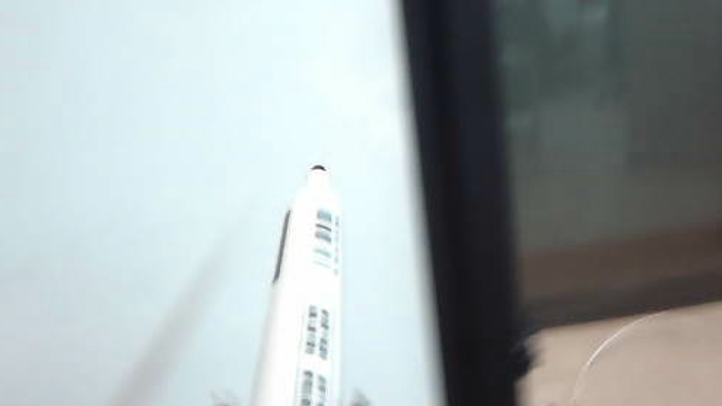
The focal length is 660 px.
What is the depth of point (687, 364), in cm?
211.3
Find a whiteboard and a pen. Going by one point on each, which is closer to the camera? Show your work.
Whiteboard: pixel (96, 105), depth ≈ 26.8 cm
Pen: pixel (302, 341), depth ≈ 10.8 cm
Comparison: 10.8 < 26.8
Answer: pen
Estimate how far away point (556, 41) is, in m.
2.386
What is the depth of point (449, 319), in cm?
29.2
